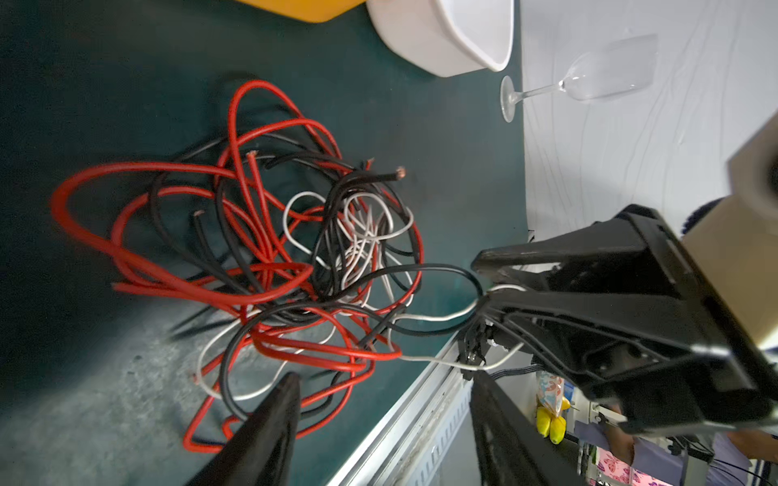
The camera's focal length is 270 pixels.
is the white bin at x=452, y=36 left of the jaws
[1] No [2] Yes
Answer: [1]
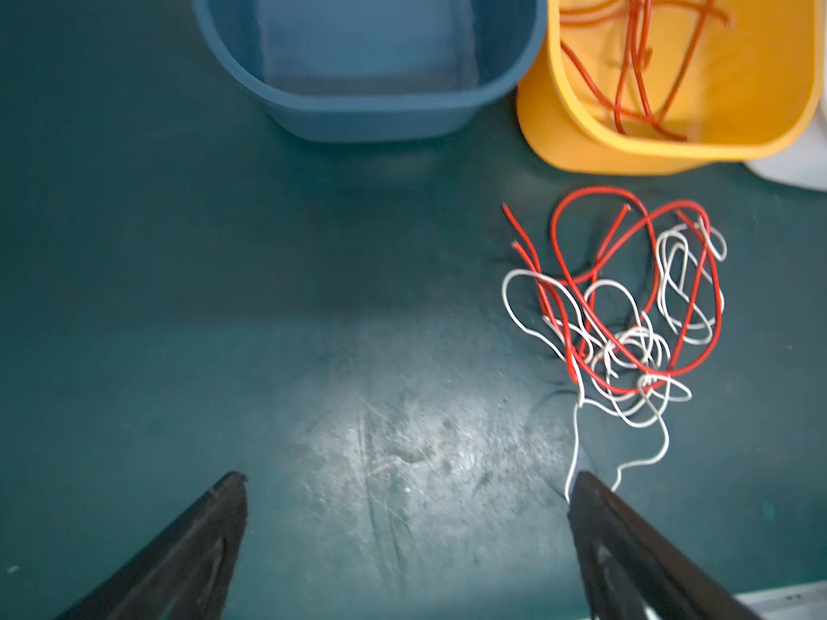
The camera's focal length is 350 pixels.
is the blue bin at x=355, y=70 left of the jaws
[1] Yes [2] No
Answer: [1]
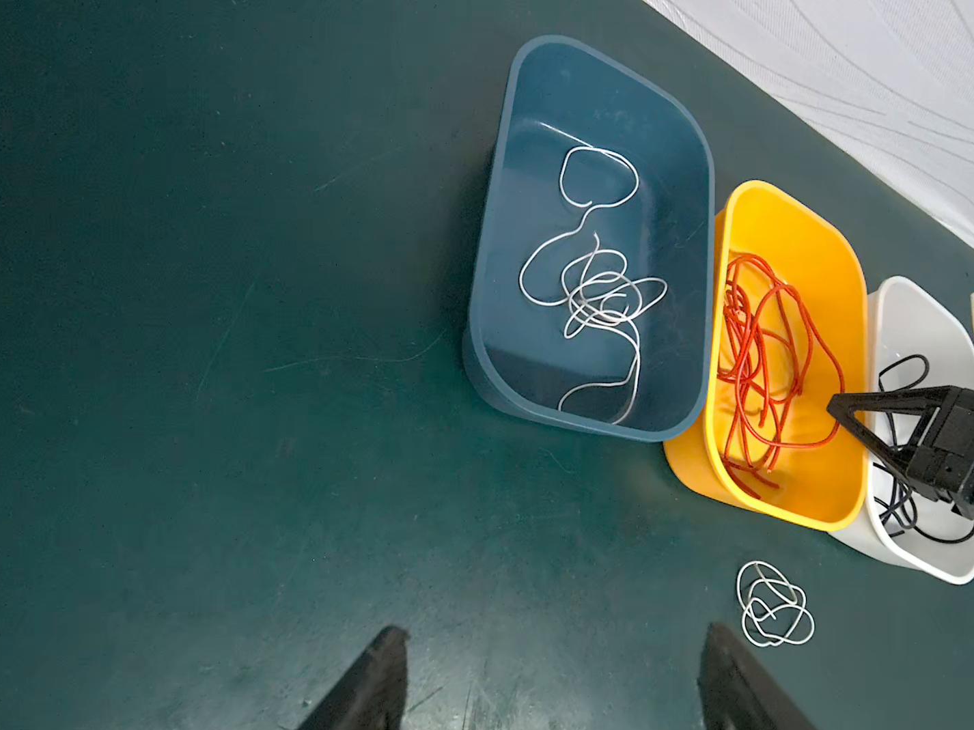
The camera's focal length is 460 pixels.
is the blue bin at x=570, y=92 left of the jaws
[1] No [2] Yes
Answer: [1]
